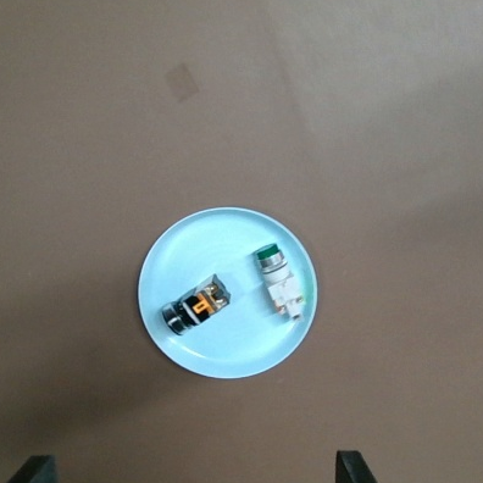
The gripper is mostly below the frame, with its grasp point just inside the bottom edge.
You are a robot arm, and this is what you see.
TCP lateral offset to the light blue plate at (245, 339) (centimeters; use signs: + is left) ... -2.7
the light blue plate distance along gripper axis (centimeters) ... 34.8
